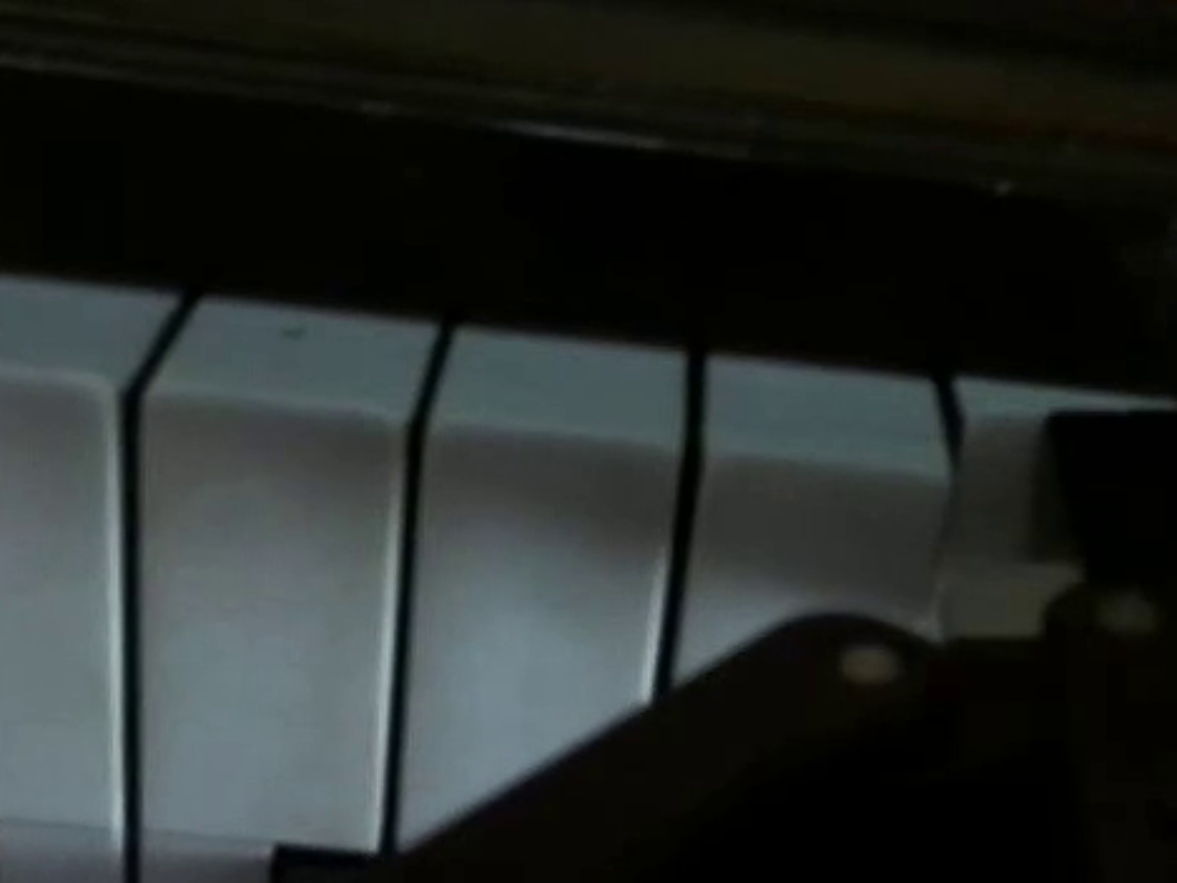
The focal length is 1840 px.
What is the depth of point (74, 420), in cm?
15.4
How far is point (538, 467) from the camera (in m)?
0.16
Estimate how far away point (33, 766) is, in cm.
16.8
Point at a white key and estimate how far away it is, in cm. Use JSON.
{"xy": [558, 412], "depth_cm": 15.8}
